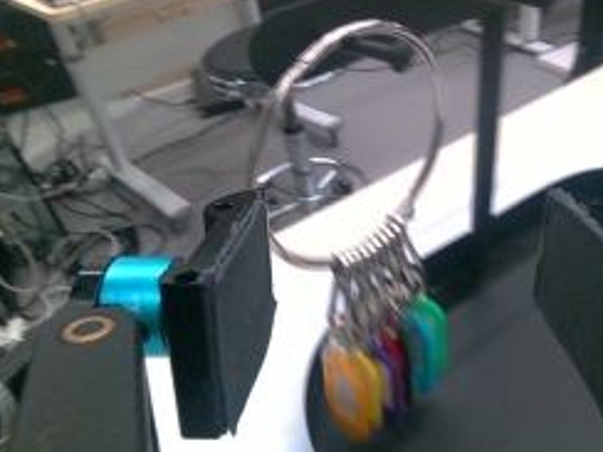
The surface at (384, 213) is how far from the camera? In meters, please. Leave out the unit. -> 0.425
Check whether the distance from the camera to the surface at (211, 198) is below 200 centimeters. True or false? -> true
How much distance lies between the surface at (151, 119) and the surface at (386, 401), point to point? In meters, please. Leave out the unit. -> 2.088
